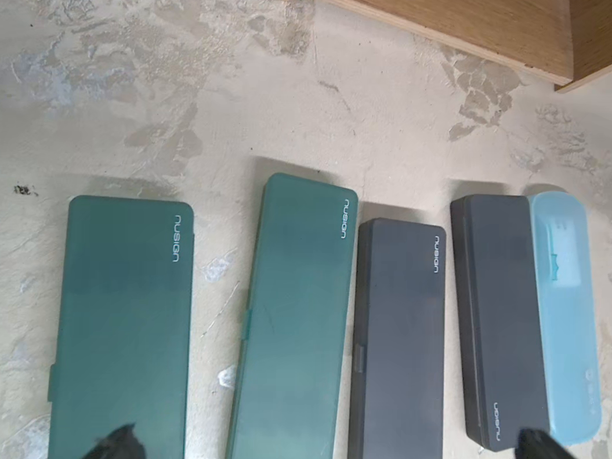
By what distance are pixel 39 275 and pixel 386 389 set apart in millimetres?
231

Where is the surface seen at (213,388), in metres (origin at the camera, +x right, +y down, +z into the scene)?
(-0.060, 0.099, 0.264)

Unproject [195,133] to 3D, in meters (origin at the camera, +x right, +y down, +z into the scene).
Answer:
(-0.076, -0.063, 0.279)

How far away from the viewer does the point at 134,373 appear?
227mm

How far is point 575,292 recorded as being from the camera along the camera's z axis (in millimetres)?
353

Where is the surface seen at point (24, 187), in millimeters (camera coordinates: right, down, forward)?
(-167, -23, 245)

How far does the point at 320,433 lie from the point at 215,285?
0.116 m

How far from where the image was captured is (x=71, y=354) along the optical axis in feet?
0.716

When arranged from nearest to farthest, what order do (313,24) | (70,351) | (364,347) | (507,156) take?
(70,351) < (364,347) < (313,24) < (507,156)

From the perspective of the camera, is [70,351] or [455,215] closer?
[70,351]

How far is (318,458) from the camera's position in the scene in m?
0.255

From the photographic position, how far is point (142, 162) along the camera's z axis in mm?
267

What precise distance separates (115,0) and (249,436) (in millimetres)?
281

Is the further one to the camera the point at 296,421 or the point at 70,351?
the point at 296,421

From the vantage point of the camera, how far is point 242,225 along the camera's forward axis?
0.282 metres

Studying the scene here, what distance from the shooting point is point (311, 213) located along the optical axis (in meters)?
0.271

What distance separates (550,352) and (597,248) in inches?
5.36

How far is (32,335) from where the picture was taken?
0.238 m

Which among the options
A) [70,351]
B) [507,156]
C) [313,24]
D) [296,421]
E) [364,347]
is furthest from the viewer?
[507,156]

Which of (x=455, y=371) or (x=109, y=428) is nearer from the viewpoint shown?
(x=109, y=428)

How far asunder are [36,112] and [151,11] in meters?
0.099

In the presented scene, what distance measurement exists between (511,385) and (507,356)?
0.84 inches

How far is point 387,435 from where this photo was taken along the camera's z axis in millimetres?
271
